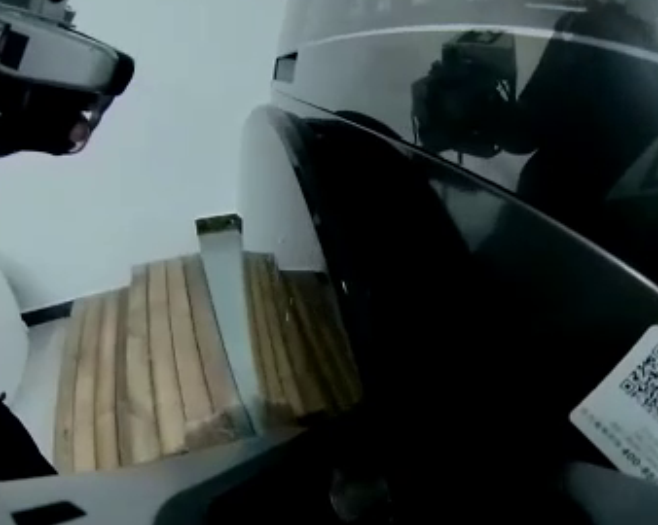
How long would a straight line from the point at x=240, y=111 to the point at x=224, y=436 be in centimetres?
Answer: 127 cm.
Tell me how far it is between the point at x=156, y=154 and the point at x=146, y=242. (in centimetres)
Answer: 44 cm.
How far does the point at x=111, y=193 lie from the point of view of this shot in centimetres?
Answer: 121 cm.
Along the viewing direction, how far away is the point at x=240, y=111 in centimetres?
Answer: 127 cm.
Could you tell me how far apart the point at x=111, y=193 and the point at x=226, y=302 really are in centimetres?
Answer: 74 cm.
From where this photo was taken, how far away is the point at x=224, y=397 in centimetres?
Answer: 87 cm.
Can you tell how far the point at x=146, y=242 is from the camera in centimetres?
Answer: 140 cm.
